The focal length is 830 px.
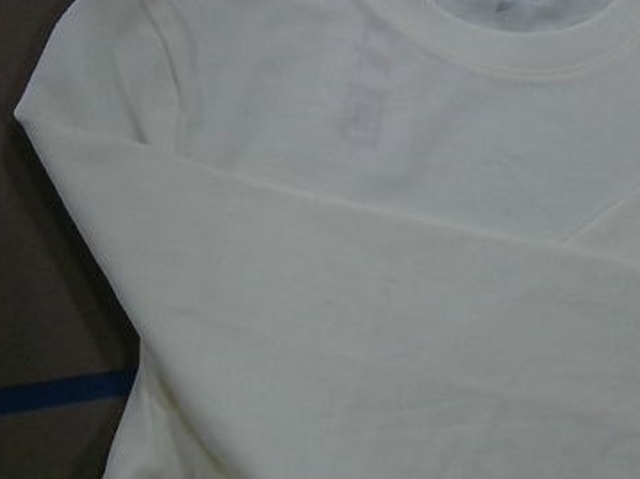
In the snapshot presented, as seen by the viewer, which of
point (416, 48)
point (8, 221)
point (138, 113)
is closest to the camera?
point (8, 221)

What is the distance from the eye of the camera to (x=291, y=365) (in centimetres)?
34.5

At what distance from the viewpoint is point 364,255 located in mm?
365

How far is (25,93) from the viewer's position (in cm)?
34.3

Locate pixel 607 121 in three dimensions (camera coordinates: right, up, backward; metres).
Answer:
(0.144, 0.059, -0.413)

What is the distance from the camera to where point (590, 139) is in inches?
16.07

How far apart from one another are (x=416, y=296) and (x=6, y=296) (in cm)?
17.0

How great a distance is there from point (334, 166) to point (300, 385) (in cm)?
9.8

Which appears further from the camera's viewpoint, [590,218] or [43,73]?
[590,218]

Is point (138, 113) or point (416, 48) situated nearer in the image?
point (138, 113)

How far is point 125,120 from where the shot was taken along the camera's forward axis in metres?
0.35

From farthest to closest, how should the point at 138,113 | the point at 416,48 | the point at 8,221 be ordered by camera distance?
the point at 416,48
the point at 138,113
the point at 8,221

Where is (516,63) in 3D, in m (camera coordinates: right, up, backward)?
(0.097, 0.088, -0.408)

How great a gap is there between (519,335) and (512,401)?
2.9 centimetres

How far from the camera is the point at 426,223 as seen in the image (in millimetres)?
376

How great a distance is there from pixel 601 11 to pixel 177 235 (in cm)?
25.2

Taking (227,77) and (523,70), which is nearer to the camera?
(227,77)

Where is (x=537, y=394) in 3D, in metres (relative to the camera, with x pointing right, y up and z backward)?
(0.096, -0.068, -0.368)

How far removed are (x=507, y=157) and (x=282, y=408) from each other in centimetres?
15.9

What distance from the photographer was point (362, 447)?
0.34m

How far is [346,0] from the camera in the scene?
0.39 m

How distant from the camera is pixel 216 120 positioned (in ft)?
1.19

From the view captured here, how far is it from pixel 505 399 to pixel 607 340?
5.9cm
